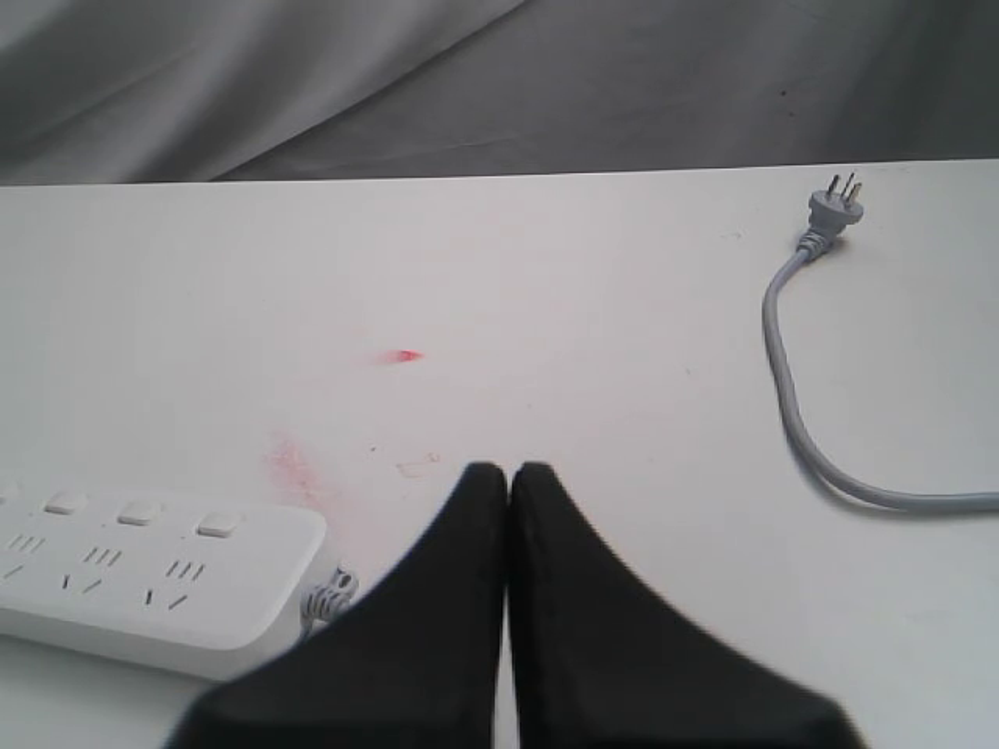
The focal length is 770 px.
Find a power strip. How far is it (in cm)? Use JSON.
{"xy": [153, 578], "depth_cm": 31.4}
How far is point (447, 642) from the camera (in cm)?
6.7
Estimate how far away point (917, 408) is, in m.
0.39
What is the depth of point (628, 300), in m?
0.51
